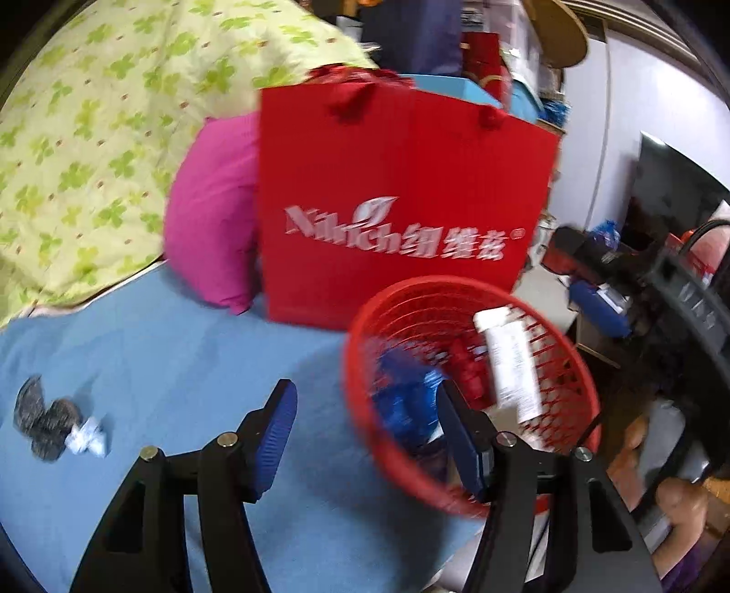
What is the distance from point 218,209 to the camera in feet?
1.21

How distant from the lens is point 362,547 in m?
0.19

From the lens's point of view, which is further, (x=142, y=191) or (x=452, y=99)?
(x=142, y=191)

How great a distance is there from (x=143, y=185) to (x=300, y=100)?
77.4cm

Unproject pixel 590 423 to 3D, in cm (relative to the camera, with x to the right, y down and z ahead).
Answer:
(19.5, 9.5, 16.8)

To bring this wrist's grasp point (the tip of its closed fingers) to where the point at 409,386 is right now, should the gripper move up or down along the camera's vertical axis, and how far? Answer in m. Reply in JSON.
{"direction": "down", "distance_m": 0.030}

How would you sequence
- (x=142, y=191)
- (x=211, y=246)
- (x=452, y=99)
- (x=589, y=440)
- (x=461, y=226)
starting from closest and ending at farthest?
(x=589, y=440) → (x=452, y=99) → (x=461, y=226) → (x=211, y=246) → (x=142, y=191)

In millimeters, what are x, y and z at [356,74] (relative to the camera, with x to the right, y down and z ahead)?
(-13, -370, 316)

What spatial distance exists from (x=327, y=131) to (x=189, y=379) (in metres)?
0.34

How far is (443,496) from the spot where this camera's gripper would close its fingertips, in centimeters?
8.0

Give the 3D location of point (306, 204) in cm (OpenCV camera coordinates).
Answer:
(-6.1, -11.5, 27.6)

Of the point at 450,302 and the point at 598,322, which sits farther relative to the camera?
the point at 450,302

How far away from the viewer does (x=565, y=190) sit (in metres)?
1.56

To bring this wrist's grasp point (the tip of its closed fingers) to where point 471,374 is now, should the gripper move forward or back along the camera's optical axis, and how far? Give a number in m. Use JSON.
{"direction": "forward", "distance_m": 0.132}

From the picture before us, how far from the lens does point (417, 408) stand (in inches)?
8.97

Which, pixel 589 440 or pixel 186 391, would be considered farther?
pixel 186 391

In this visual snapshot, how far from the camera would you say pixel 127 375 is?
11.56 inches

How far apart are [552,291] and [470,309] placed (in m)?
1.53

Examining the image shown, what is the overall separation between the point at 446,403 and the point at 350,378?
0.289 feet

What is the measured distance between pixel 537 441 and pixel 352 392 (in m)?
0.17

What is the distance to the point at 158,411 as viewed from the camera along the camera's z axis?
26.1 centimetres

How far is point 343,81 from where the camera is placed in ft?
1.03

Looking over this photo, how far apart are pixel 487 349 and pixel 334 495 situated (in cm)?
20.8

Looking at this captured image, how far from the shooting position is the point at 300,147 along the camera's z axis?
0.772 feet

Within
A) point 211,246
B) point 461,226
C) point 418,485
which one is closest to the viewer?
point 418,485

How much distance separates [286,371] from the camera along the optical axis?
1.126ft

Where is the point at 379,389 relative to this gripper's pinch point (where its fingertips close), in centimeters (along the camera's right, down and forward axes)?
(1.5, 3.7, 12.4)
